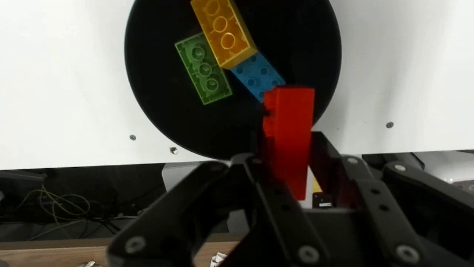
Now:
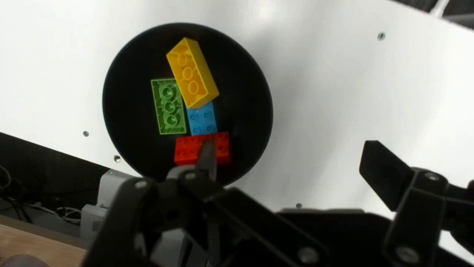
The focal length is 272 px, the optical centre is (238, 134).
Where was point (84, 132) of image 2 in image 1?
[130, 136]
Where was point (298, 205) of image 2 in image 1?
[389, 125]
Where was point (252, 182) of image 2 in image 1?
[327, 119]
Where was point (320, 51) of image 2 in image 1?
out of view
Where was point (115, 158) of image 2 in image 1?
[172, 150]
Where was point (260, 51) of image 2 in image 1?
out of view
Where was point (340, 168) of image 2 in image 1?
[433, 59]
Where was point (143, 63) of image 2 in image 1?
[155, 29]
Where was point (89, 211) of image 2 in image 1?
hidden
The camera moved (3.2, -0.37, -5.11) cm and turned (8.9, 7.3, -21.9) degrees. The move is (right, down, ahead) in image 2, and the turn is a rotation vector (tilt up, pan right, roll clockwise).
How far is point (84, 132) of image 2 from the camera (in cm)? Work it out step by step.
In image 1: (130, 136)
Lens distortion: small
Without the rotation = (130, 136) rotated by (-8.9, -7.3, 21.9) degrees = (88, 129)
Parallax in x = 88 - 84 = 4 px, too small to triangulate
Estimated depth ≈ 35.6 cm
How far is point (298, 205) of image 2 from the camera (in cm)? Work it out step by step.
In image 1: (389, 125)
Lens distortion: small
Without the rotation = (389, 125) rotated by (-8.9, -7.3, 21.9) degrees = (335, 215)
Parallax in x = 335 - 298 = 37 px
Pixels from centre = 335 - 238 = 97 px
Depth = (focal length · move right - pixels from centre · move ahead) / parallax = (272 · 3.2 - 97 · (-5.11)) / 37 = (870.4 - (-495.67)) / 37 = 1366.07 / 37 = 36.9 cm
